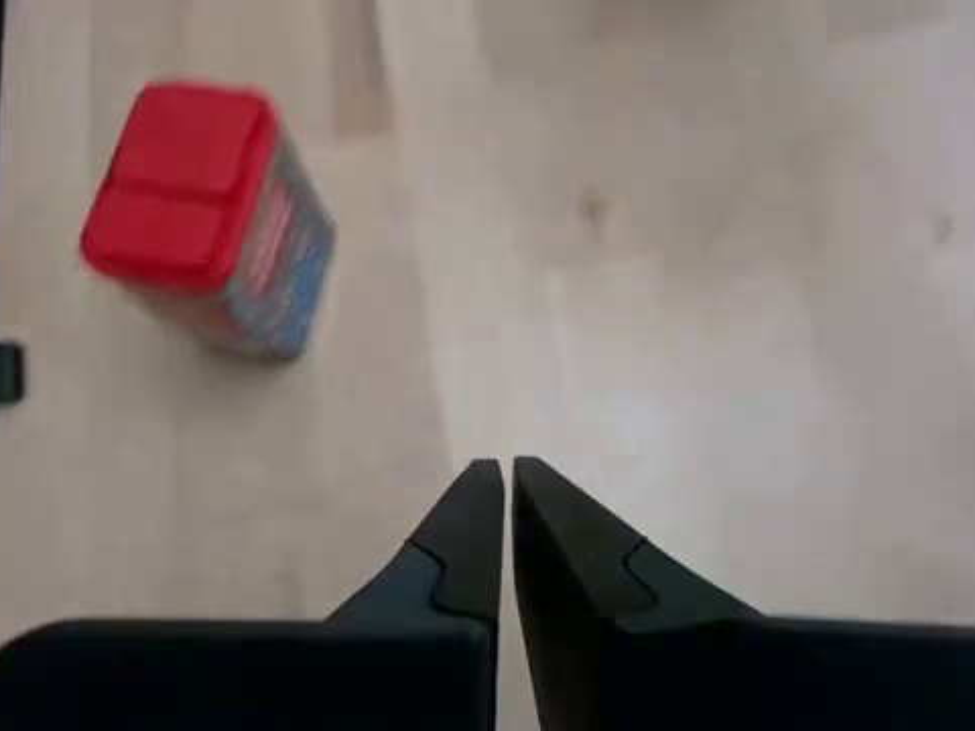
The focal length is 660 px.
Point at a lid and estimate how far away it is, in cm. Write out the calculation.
Pixel: (173, 212)
Edges: (112, 159), (252, 209)
Span in the image = √((252 - 112)² + (209 - 159)²) = 149 px
True span ≈ 4.6 cm
Depth = focal length · true span / span in the image = 660 · 4.6 / 149 = 20.4 cm
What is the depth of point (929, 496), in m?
0.22
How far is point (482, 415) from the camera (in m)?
0.24
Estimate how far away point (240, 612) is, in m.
0.23
